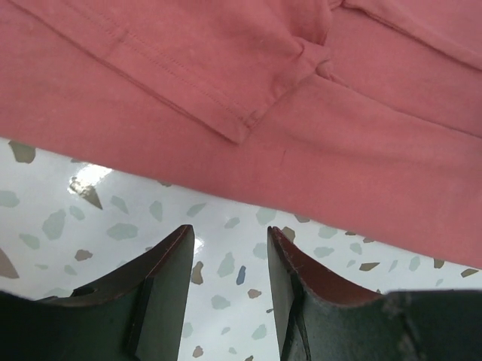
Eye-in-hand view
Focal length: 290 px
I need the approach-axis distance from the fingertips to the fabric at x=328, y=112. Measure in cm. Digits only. 9.8
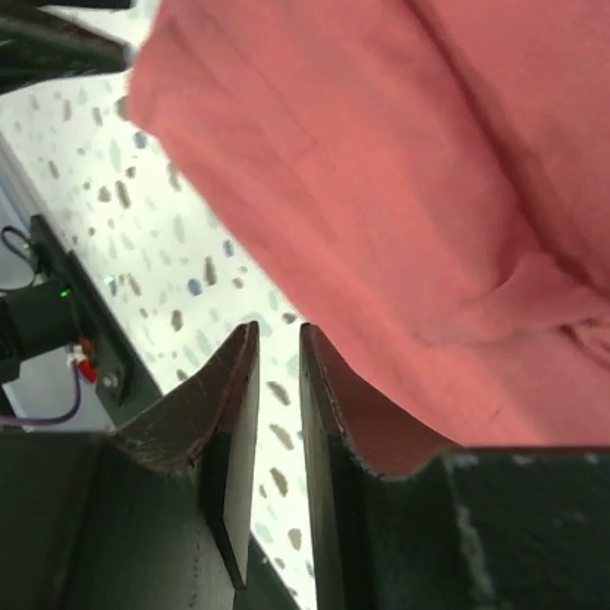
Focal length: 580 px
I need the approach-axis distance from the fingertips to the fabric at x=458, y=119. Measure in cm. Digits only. 6.9
